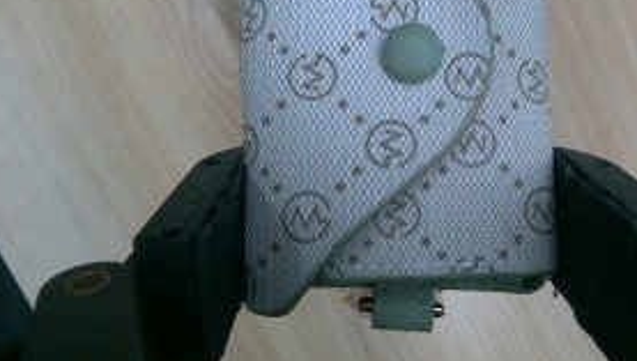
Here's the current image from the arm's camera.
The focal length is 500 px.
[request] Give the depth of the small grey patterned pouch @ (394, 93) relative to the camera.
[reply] around 8.2 centimeters
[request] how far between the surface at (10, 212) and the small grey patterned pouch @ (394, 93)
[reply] around 22.2 centimeters
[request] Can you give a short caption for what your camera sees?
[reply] Gripper holding a patterned wallet-like pouch
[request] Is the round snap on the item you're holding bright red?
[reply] No, it's a muted green.
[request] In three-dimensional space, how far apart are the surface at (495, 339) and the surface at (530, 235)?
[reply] around 21.0 centimeters
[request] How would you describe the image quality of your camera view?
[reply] The picture is low-resolution and a little soft, with fairly dim, muted lighting.
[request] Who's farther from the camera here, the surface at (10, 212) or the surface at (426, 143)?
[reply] the surface at (10, 212)
